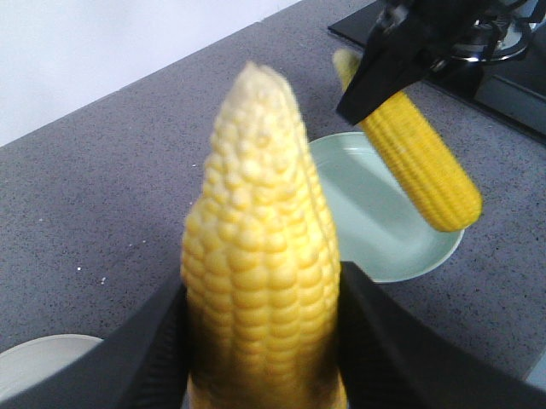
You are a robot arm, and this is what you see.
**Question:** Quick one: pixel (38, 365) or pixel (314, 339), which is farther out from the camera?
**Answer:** Pixel (38, 365).

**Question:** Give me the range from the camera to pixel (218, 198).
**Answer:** 0.085 m.

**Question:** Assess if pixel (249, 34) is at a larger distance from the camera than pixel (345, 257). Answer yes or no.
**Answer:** Yes.

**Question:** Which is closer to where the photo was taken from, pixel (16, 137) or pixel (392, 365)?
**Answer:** Pixel (392, 365).

